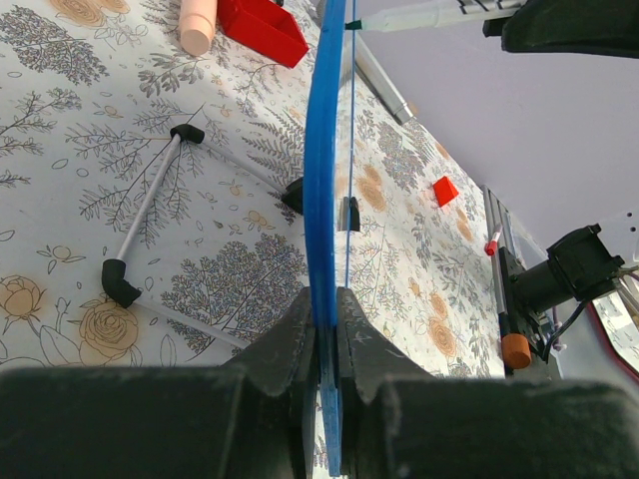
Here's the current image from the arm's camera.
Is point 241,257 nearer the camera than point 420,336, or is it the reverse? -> point 241,257
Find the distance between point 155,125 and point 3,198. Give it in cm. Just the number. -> 12.0
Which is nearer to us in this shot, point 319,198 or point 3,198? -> point 319,198
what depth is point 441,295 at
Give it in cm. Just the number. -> 46.6
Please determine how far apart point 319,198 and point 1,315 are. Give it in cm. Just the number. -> 16.9
